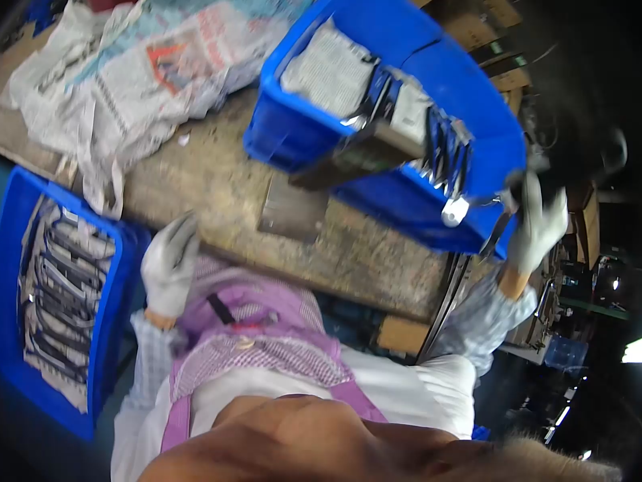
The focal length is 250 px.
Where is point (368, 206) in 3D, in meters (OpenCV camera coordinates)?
(0.088, -0.065, 0.456)

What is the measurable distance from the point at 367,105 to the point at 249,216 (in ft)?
0.890

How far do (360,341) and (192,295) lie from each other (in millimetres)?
1032

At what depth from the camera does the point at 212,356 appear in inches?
9.48

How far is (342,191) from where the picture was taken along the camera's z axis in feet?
1.414

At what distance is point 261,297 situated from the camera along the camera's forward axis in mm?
488

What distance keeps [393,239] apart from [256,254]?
27.8 cm

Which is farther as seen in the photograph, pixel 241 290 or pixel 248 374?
pixel 241 290

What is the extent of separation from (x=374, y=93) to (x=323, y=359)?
1.406 ft

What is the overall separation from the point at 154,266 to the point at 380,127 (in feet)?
0.935

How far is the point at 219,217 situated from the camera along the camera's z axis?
36.1 cm

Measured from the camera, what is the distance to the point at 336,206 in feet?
1.454

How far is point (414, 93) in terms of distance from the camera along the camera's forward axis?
1.518 feet

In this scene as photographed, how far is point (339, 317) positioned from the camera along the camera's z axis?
129.9 cm

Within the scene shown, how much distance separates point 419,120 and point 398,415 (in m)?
0.499

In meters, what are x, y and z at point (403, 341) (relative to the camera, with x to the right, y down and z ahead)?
(0.317, 0.383, 0.859)

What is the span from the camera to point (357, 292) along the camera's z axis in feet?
1.543

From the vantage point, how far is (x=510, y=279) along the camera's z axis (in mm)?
240

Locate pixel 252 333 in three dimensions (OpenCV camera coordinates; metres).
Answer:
(-0.091, 0.124, 0.308)
